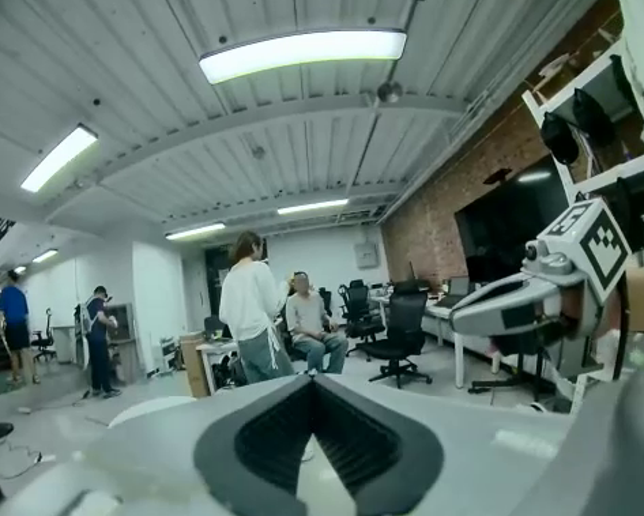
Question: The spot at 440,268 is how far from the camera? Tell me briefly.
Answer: Roughly 2.89 m from the viewpoint.

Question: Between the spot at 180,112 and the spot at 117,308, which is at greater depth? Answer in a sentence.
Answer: The farther one is the spot at 117,308.

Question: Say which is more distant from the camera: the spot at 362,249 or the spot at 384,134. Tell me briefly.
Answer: Farther: the spot at 362,249

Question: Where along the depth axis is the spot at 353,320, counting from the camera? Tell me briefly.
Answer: Around 3.14 m.

